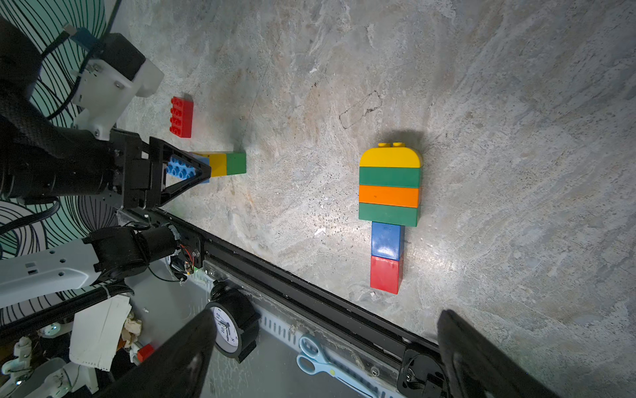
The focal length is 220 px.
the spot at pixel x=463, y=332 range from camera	8 centimetres
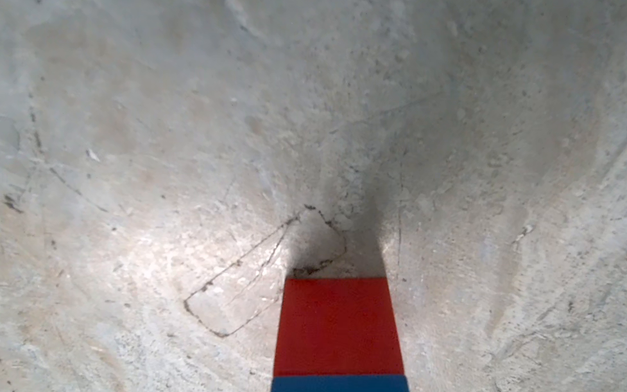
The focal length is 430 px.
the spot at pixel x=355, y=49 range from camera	11 centimetres
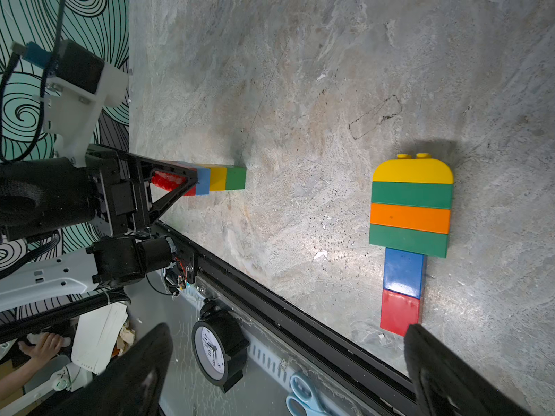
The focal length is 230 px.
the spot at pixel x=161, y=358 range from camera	9 centimetres
